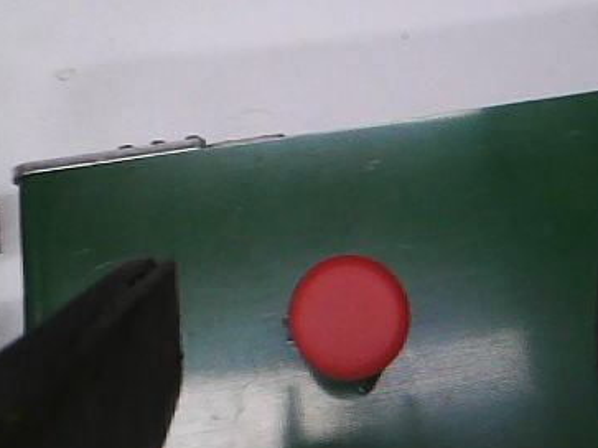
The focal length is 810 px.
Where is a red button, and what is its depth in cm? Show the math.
Pixel: (350, 313)
Opposite edges: (307, 274), (393, 360)
Size in pixels = sqrt((393 - 307)^2 + (360 - 274)^2) = 122 px
True size: about 4.0 cm
Depth = focal length * true size / size in pixels = 810 * 4.0 / 122 = 26.6 cm
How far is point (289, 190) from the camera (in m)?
0.338
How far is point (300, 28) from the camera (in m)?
0.438
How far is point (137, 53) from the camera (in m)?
0.427
